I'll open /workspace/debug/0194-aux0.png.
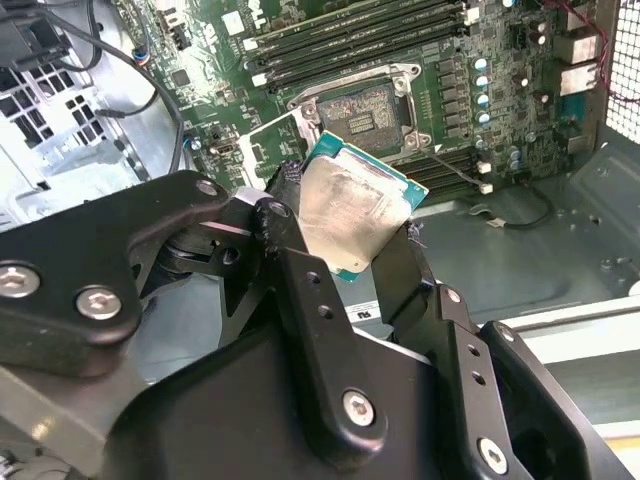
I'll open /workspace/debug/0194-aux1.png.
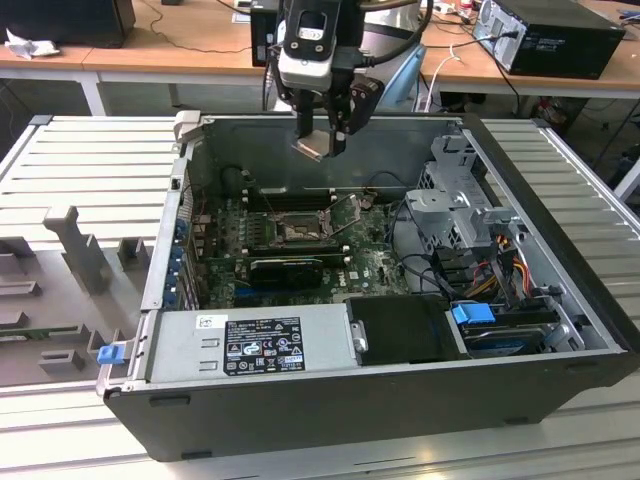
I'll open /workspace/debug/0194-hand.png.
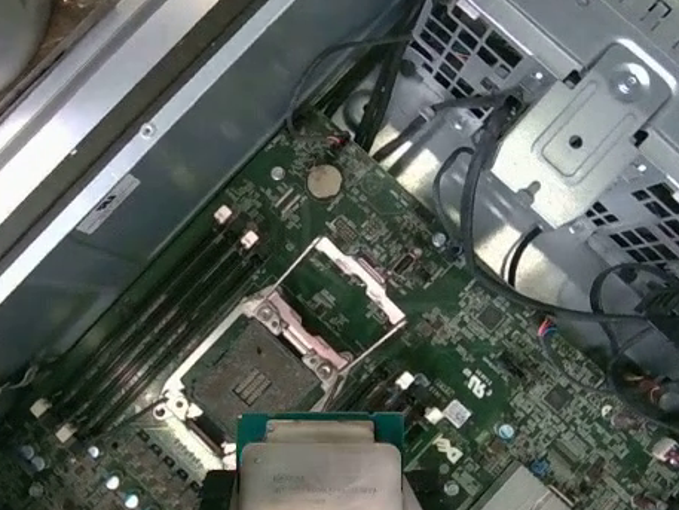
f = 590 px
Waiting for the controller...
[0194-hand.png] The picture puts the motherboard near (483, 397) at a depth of 34.1 cm.
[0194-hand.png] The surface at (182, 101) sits 19.4 cm from the camera.
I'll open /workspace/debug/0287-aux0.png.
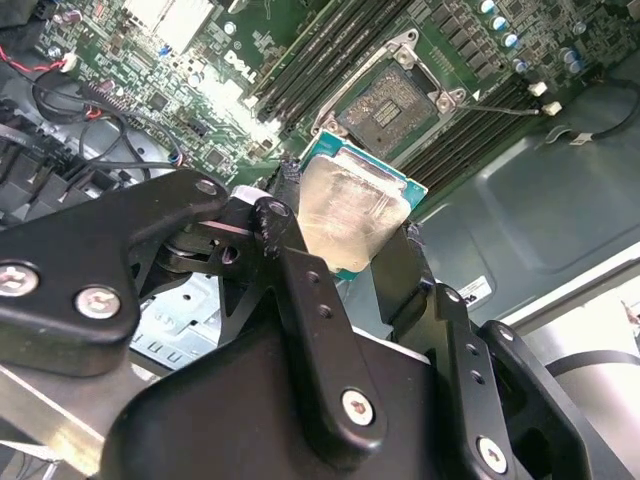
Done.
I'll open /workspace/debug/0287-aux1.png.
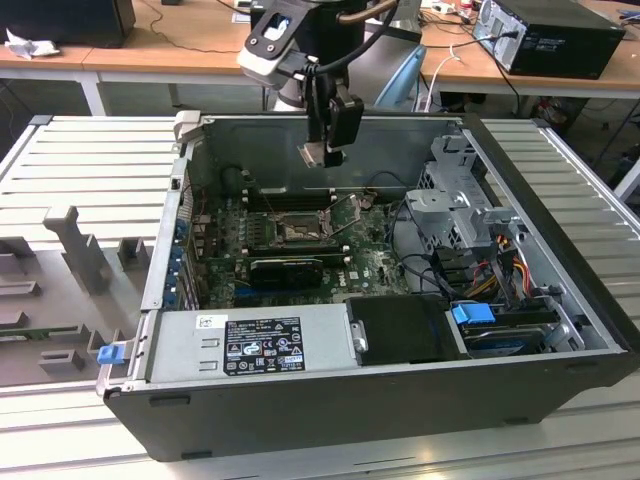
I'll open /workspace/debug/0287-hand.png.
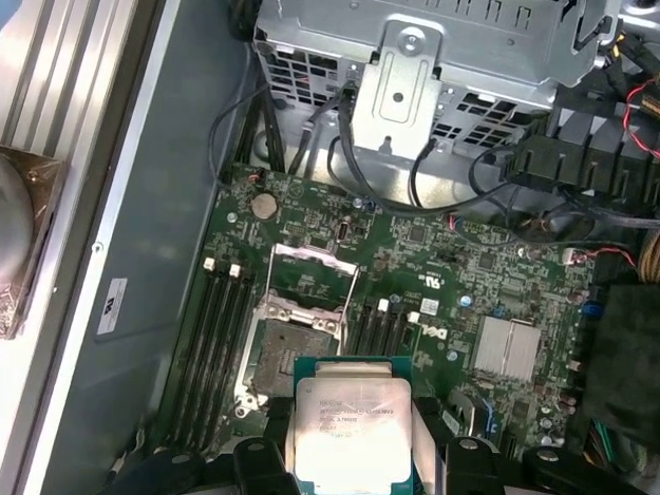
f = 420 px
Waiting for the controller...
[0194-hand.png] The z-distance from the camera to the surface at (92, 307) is 32.1 cm.
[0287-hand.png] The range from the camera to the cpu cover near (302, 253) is 33.2 cm.
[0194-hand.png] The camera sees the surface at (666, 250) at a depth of 32.6 cm.
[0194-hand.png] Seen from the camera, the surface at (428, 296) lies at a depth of 34.4 cm.
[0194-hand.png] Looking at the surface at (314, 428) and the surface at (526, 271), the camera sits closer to the surface at (314, 428).
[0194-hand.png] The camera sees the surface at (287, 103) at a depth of 32.4 cm.
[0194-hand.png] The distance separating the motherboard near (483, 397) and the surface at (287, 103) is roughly 19.8 cm.
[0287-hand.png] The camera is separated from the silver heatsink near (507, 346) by 31.5 cm.
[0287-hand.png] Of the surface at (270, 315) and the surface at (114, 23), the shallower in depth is the surface at (270, 315).
